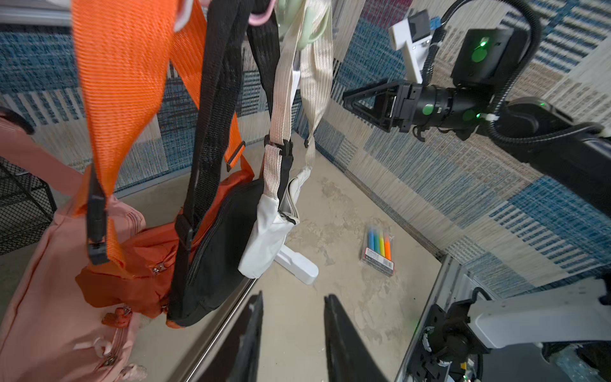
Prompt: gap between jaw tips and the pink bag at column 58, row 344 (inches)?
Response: Distance from the claw tips to the pink bag at column 58, row 344 is estimated at 14.4 in.

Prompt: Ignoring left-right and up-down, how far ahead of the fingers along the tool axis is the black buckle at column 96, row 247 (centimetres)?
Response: The along-axis distance from the fingertips to the black buckle at column 96, row 247 works out to 6.3 cm.

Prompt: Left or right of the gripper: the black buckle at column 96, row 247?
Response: With the gripper as reference, the black buckle at column 96, row 247 sits to the left.

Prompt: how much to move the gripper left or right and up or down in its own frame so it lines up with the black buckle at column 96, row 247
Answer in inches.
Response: To line the gripper up with the black buckle at column 96, row 247 in its own frame, it should move 6.0 in to the left and 1.0 in down.

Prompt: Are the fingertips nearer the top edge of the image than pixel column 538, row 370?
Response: Yes.

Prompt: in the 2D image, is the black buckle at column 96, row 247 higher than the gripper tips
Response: Yes.

